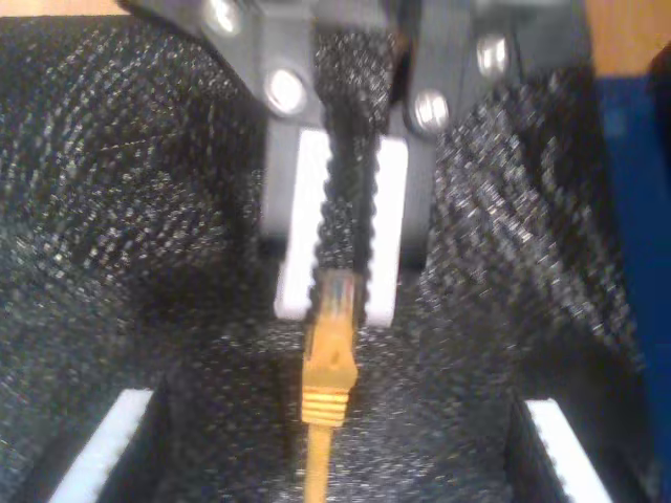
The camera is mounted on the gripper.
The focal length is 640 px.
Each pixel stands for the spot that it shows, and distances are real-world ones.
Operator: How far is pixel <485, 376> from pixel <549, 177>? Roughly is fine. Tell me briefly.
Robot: As the crow flies, pixel <485, 376> to pixel <549, 177> is 0.17 m.
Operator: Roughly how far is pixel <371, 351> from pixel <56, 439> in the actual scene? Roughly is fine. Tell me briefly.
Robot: The Euclidean distance from pixel <371, 351> to pixel <56, 439> measures 0.22 m.
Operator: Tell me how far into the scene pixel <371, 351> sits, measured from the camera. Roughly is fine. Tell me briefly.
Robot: Along the camera's viewing axis, pixel <371, 351> is 0.46 m out.
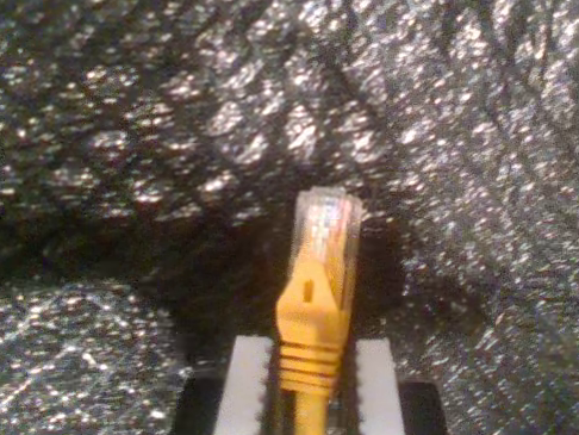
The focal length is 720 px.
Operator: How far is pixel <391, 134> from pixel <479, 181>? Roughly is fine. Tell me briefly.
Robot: As the crow flies, pixel <391, 134> to pixel <479, 181> is 0.02 m.
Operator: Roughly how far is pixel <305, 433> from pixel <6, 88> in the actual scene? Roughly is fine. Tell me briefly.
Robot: The Euclidean distance from pixel <305, 433> to pixel <6, 88> measures 0.08 m.
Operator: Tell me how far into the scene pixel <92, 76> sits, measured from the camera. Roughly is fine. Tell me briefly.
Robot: Along the camera's viewing axis, pixel <92, 76> is 0.12 m out.
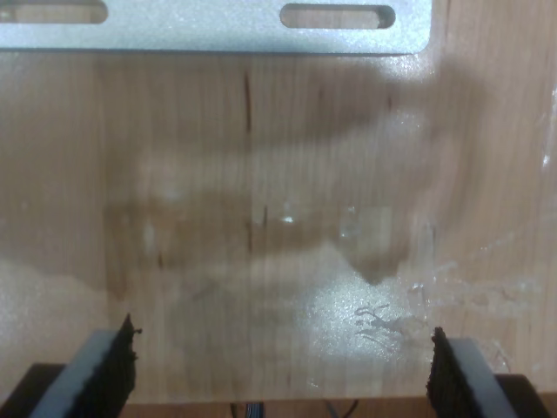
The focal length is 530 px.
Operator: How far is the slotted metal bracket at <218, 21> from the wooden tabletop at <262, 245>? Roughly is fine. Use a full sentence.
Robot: As the crow flies, the slotted metal bracket at <218, 21> to the wooden tabletop at <262, 245> is 0.06 m.
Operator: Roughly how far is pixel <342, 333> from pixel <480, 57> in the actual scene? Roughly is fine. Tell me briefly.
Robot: The Euclidean distance from pixel <342, 333> to pixel <480, 57> measures 0.09 m.
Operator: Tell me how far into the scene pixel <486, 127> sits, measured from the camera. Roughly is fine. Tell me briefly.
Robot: Along the camera's viewing axis, pixel <486, 127> is 0.16 m out.
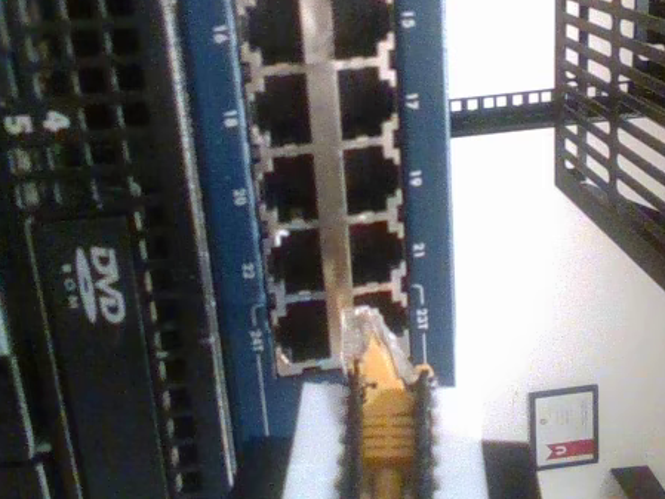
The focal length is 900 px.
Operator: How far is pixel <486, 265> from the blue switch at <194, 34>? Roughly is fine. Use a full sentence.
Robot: As the crow flies, pixel <486, 265> to the blue switch at <194, 34> is 2.83 m.
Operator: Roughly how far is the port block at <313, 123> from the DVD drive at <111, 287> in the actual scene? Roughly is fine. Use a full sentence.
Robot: The Euclidean distance from the port block at <313, 123> to the DVD drive at <111, 287> measures 0.04 m.
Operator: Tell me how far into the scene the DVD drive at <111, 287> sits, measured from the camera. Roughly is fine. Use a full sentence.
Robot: Along the camera's viewing axis, the DVD drive at <111, 287> is 0.15 m out.
